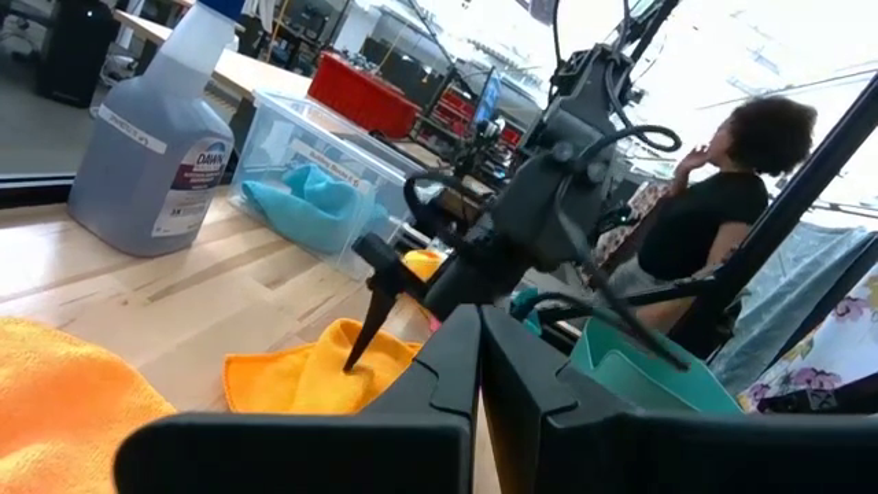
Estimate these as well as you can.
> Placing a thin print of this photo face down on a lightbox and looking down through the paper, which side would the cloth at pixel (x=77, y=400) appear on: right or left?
Right.
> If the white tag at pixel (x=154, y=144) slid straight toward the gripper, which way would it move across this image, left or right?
Right.
